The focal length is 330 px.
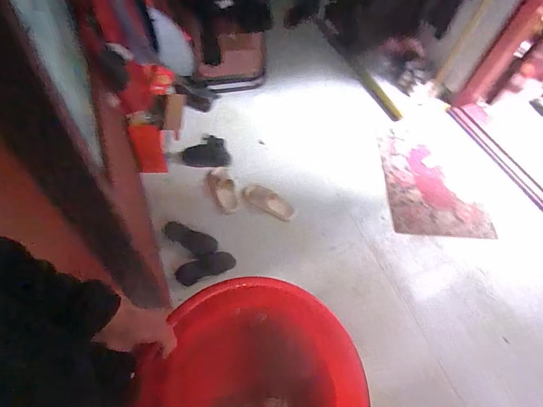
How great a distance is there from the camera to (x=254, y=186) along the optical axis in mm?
1612

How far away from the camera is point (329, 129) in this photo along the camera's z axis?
1.996 m

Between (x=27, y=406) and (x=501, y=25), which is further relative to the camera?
(x=501, y=25)

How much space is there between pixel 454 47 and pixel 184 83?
152.3cm

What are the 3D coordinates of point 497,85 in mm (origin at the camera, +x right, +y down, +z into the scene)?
(1380, -720, 2006)

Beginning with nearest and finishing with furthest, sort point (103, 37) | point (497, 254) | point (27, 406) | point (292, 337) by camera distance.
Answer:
point (27, 406)
point (292, 337)
point (103, 37)
point (497, 254)

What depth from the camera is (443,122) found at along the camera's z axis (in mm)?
1940

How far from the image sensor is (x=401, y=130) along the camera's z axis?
77.04 inches

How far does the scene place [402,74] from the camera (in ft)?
6.660

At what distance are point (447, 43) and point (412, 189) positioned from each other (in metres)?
0.841

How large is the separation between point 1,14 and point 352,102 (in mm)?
1993

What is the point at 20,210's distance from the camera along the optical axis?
52.7 centimetres

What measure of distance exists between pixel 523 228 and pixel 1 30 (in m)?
2.053

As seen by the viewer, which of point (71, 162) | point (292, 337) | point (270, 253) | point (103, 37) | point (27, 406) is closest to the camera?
point (27, 406)

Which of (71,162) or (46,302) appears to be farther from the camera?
(71,162)

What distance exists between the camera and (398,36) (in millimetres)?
2038

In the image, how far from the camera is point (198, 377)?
2.100ft

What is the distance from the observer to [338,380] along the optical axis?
0.567 metres

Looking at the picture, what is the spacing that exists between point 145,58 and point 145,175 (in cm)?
66.0

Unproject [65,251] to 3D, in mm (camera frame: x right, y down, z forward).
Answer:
(-387, 90, 615)

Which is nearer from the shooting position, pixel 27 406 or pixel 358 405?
pixel 27 406

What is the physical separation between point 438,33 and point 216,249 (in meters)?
1.694

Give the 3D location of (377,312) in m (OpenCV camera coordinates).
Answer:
(0.454, 0.470, 1.412)
